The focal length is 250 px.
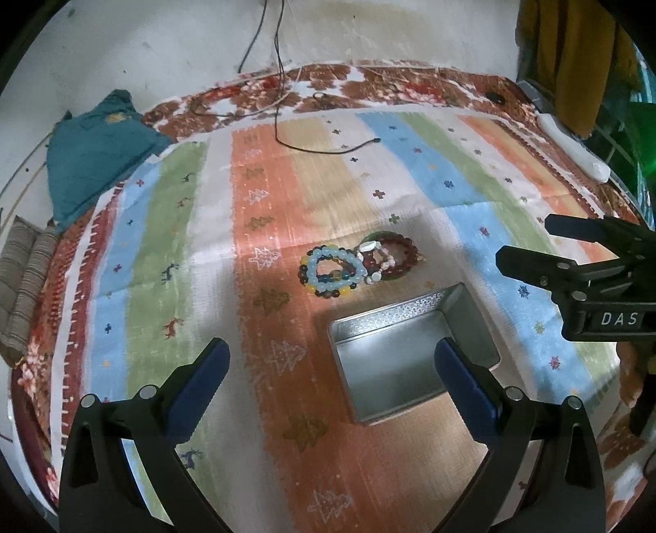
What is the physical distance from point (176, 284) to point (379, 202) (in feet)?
1.052

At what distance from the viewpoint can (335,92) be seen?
0.640 m

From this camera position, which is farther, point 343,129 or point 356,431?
point 343,129

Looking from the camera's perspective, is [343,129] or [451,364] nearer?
[451,364]

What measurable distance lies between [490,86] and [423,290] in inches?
42.80

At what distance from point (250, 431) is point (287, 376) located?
0.070 meters

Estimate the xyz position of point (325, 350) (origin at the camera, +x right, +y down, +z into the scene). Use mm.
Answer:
(-8, 84, 255)

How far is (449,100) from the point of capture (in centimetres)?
67.4

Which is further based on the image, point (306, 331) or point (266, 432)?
point (306, 331)

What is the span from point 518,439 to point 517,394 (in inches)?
0.78

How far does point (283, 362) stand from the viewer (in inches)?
9.59

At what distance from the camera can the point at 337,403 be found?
0.732 ft

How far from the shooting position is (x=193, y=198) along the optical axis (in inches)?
15.42

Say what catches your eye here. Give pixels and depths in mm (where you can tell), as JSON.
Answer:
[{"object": "striped folded cloth", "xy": [25, 283]}, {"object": "teal cushion", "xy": [94, 152]}, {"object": "empty metal tin", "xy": [406, 357], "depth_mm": 247}, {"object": "black cable", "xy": [329, 152]}]

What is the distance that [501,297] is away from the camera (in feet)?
0.931

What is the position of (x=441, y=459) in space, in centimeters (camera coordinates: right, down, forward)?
(10.9, 18.9, 18.2)

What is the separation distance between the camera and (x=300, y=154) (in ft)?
1.488

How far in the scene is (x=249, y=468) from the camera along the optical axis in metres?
0.177
